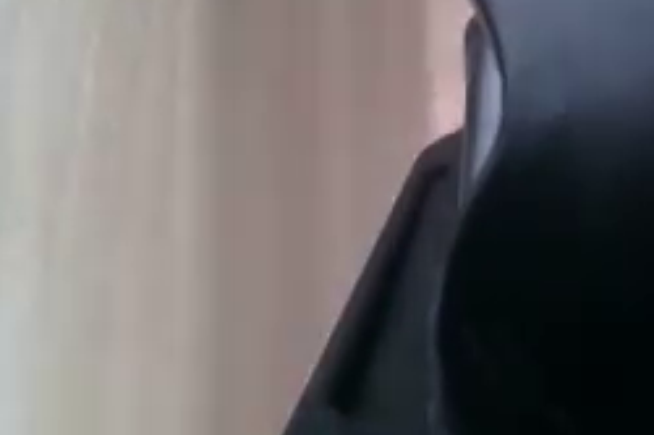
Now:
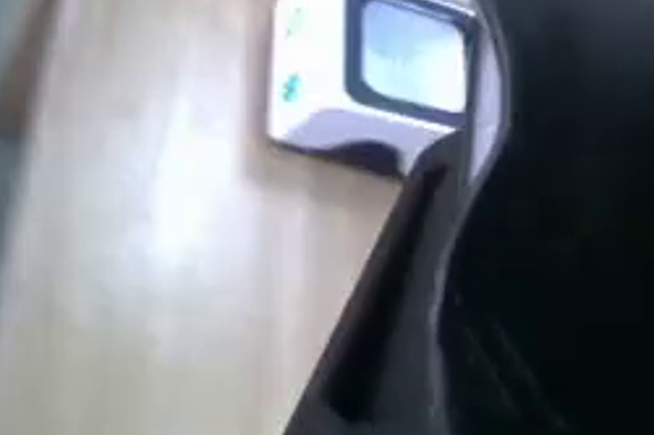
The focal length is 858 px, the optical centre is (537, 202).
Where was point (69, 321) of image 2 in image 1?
out of view
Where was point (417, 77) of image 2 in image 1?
out of view
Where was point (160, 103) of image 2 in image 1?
out of view
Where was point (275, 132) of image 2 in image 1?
out of view
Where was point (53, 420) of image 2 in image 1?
out of view
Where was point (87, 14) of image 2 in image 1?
out of view
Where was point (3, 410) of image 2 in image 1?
out of view
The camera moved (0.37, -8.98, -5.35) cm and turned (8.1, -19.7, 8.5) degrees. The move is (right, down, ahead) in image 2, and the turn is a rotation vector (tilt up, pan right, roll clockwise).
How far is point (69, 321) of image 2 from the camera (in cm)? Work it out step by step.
Same point in image 1: out of view, so can't triangulate
Depth ~ 37.1 cm
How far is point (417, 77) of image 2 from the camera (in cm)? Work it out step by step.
Same point in image 1: out of view, so can't triangulate
Depth ~ 48.1 cm
